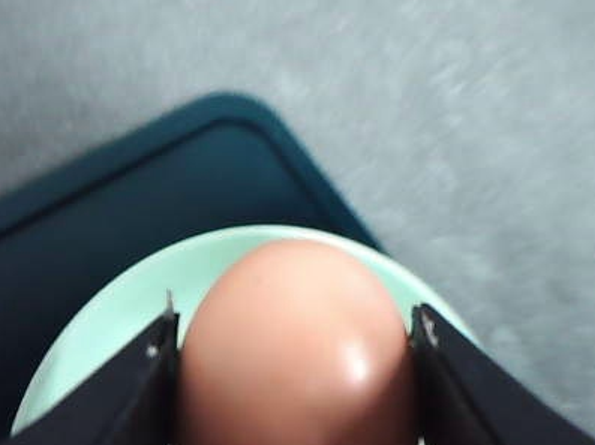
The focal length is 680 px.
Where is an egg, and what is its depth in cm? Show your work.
Position in the image: (297, 414)
Endpoints: (179, 383), (414, 383)
Size in the image = 414 − 179 = 235 px
Actual size ≈ 3.7 cm
Depth = focal length × actual size ÷ size in the image = 680 × 3.7 ÷ 235 = 10.7 cm
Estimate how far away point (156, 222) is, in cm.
26.4
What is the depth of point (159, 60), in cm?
30.1
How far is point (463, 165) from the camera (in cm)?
30.9
